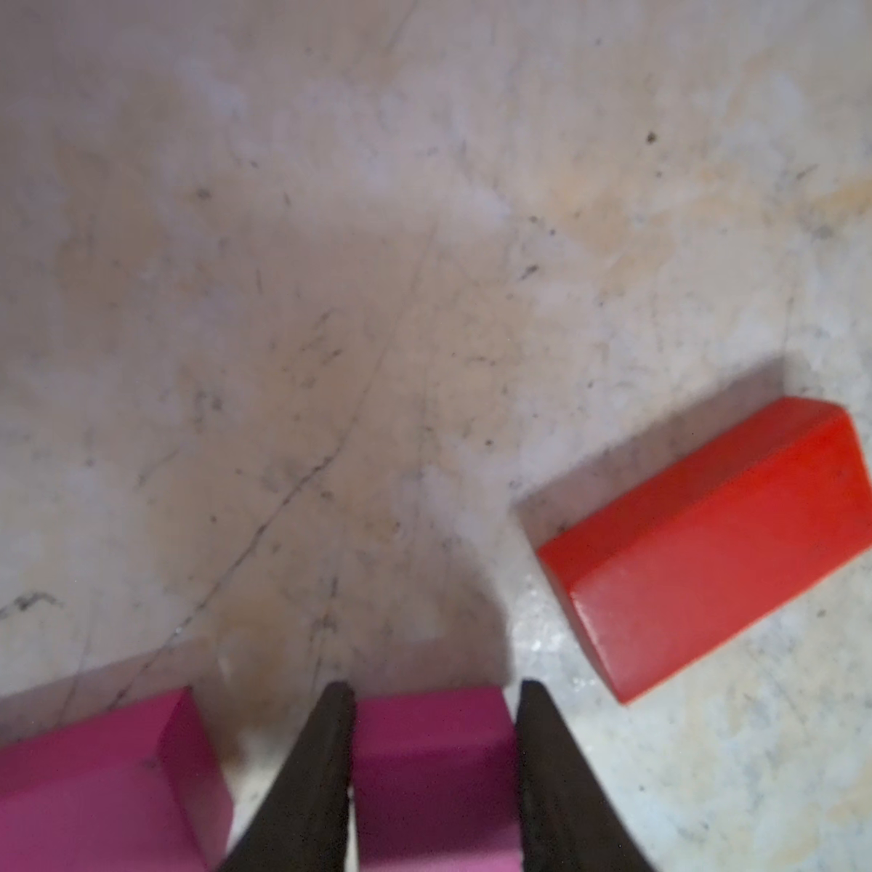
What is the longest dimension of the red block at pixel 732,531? approximately 0.062 metres
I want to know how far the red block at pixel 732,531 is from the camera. approximately 0.091 metres
